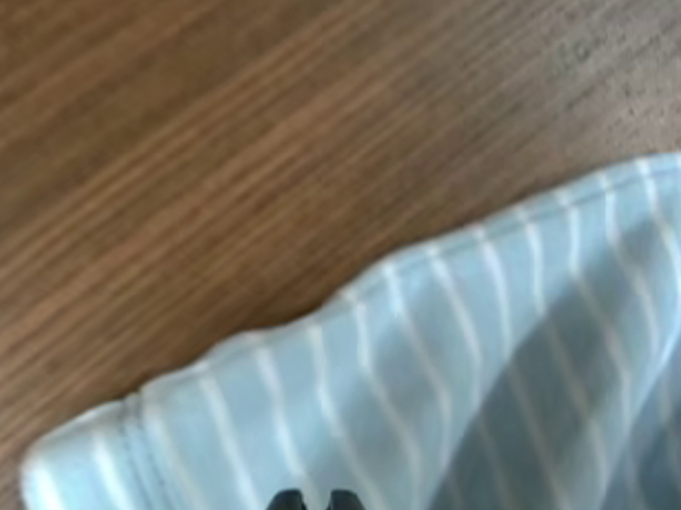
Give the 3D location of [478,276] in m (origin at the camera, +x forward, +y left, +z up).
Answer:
(0.141, -0.027, -0.004)

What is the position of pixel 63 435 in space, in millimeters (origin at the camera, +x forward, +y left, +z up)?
(126, 49, -32)

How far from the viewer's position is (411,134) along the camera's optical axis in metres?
0.147

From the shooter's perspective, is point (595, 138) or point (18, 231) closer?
point (18, 231)

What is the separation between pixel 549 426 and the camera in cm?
13.9

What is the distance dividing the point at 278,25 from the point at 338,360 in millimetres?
67

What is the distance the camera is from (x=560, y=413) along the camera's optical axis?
0.139 meters

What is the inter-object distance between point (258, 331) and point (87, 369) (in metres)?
0.032

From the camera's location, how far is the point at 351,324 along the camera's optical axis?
0.134m

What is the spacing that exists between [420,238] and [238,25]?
55mm

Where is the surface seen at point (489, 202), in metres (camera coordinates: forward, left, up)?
(0.149, -0.030, 0.011)

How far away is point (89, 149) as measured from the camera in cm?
13.4

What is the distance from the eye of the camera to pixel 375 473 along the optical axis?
13.2cm

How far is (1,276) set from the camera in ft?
0.423

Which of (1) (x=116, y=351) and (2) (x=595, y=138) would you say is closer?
(1) (x=116, y=351)

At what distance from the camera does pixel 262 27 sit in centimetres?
14.3

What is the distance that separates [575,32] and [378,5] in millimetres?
44

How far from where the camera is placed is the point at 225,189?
0.138 m

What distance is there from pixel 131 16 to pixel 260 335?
66mm
